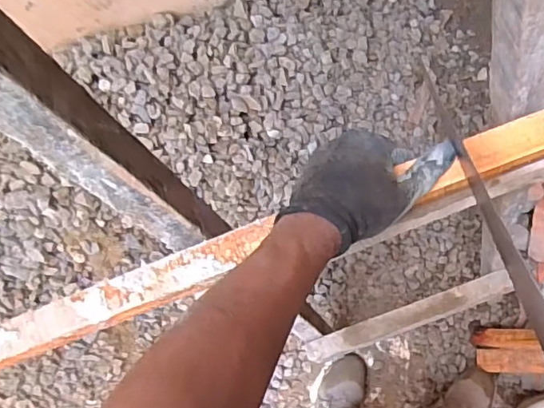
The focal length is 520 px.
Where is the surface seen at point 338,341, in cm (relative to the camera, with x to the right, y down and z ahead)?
(13.0, 26.5, 98.1)

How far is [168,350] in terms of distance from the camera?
12.14 inches

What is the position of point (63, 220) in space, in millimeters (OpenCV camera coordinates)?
(-373, 35, 1042)

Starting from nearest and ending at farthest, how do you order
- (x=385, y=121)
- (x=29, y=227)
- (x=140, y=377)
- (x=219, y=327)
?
(x=140, y=377) < (x=219, y=327) < (x=29, y=227) < (x=385, y=121)

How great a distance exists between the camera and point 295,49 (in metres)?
1.100

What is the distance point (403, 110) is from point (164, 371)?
1.007 m

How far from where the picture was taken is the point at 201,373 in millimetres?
302

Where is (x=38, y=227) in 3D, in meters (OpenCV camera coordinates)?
(-0.413, 0.047, 1.035)

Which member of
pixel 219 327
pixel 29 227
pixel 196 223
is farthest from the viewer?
pixel 29 227

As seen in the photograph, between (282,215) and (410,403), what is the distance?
0.961 m

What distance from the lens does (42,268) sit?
105.6 centimetres

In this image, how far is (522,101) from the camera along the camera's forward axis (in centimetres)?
44.9

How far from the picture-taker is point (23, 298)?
1048 mm

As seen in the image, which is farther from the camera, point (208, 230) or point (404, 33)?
point (404, 33)

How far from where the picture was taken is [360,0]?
3.995 feet

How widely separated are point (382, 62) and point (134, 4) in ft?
1.653

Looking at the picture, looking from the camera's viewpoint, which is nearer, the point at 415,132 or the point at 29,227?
the point at 29,227

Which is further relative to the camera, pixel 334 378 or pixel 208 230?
pixel 334 378

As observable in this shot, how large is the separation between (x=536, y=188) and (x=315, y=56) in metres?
0.578

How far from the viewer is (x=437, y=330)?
47.15 inches

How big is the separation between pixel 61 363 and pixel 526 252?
3.281 feet

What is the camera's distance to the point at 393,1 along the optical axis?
1.244 meters

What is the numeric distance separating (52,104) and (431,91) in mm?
985
